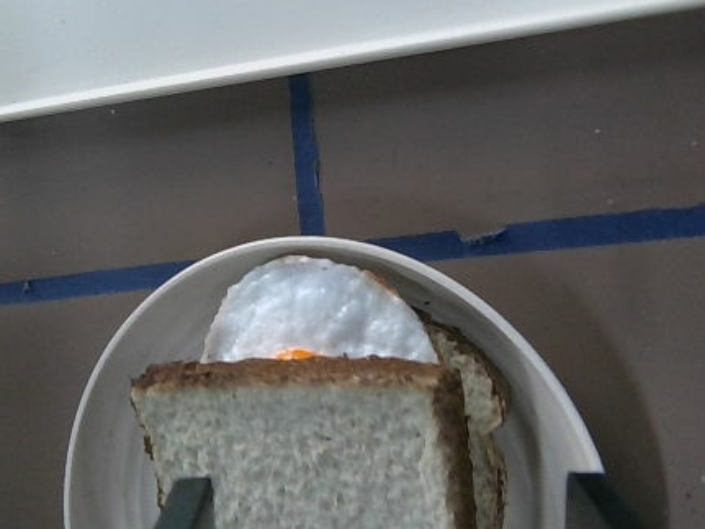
Nearer to camera: the spot at pixel (x=553, y=431), or the spot at pixel (x=355, y=35)? Reply in plain English.
Answer: Should be the spot at pixel (x=553, y=431).
What's the camera's distance to the spot at pixel (x=614, y=13)? [inches] Reply in plain English.
Answer: Somewhere near 9.1 inches.
Is the distance from the camera to the spot at pixel (x=499, y=27) greater than the distance to the spot at pixel (x=95, y=495)? Write 1 for yes and 0 for no.
Answer: 0
Distance of the spot at pixel (x=553, y=431) relative to the spot at pixel (x=499, y=27)? [inches] Reply in plain English.
Answer: 5.1 inches or so.
What's the distance between the spot at pixel (x=95, y=495) and the bread at (x=311, y=477)? [inches] Reply in plain English.
Answer: About 4.2 inches, straight-line.
